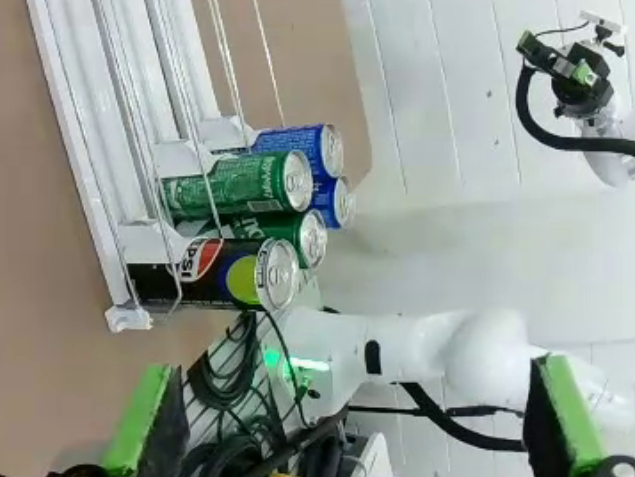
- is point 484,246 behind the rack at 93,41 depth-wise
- Yes
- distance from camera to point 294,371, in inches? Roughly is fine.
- About 41 in.
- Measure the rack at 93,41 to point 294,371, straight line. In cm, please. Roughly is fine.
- The distance is about 69 cm.
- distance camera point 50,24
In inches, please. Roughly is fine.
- 17 in.
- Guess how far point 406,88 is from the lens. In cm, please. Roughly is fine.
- Somewhere near 196 cm.
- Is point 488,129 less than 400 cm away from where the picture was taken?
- Yes
